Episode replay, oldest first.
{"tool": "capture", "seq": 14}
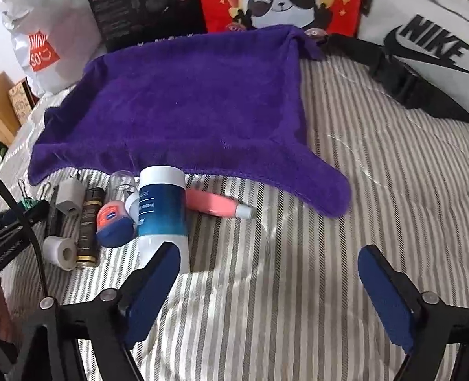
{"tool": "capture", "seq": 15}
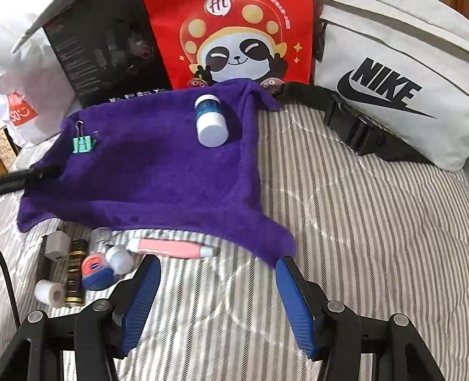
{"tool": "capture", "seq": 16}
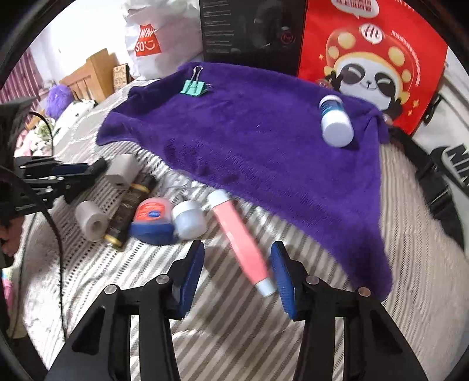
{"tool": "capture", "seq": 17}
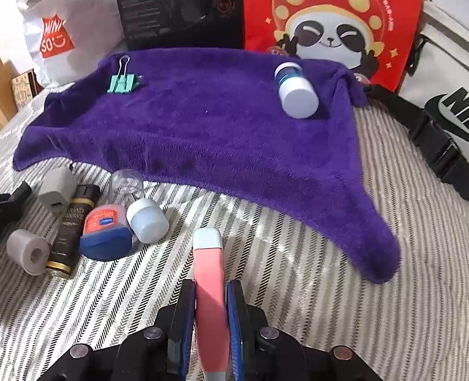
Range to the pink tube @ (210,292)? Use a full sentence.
Judging by eye, the pink tube @ (210,292) is 10.8 cm from the camera.
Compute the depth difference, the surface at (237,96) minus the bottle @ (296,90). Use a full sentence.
The range offset of the surface at (237,96) beyond the bottle @ (296,90) is 4.9 cm.
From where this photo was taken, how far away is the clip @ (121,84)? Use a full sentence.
Seen from the camera, the clip @ (121,84) lies at a depth of 27.6 cm.
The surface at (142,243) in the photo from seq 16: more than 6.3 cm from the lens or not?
Yes.
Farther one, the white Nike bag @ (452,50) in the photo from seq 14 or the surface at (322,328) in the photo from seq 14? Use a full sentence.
Checking the white Nike bag @ (452,50) in the photo from seq 14 against the surface at (322,328) in the photo from seq 14, the farther from the camera turns out to be the white Nike bag @ (452,50) in the photo from seq 14.
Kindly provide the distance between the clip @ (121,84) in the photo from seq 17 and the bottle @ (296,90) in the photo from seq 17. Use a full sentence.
Going straight from the clip @ (121,84) in the photo from seq 17 to the bottle @ (296,90) in the photo from seq 17 covers 22.3 cm.
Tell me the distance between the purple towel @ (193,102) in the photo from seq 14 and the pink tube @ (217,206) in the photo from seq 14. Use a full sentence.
Measured point to point, the purple towel @ (193,102) in the photo from seq 14 and the pink tube @ (217,206) in the photo from seq 14 are 14.1 cm apart.
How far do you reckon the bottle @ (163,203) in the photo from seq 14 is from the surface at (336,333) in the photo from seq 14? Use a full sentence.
The segment joining the bottle @ (163,203) in the photo from seq 14 and the surface at (336,333) in the photo from seq 14 has a length of 14.5 cm.
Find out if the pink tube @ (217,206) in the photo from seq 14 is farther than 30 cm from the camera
No.
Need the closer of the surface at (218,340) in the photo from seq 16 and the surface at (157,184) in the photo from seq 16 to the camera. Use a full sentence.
Measured from the camera, the closer of the surface at (218,340) in the photo from seq 16 and the surface at (157,184) in the photo from seq 16 is the surface at (218,340) in the photo from seq 16.
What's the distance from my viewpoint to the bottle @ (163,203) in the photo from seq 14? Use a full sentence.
The z-distance from the camera to the bottle @ (163,203) in the photo from seq 14 is 15.9 cm.
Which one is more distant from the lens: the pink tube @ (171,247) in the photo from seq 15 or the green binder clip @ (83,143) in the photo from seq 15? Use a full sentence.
Given the pink tube @ (171,247) in the photo from seq 15 and the green binder clip @ (83,143) in the photo from seq 15, the farther one from the lens is the green binder clip.
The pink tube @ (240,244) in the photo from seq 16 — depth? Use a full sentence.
The z-distance from the camera to the pink tube @ (240,244) in the photo from seq 16 is 12.4 cm.
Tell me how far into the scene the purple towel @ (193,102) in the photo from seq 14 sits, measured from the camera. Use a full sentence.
The purple towel @ (193,102) in the photo from seq 14 has a depth from the camera of 26.2 cm.
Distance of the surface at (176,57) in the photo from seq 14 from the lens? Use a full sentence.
The camera is separated from the surface at (176,57) in the photo from seq 14 by 31.4 cm.
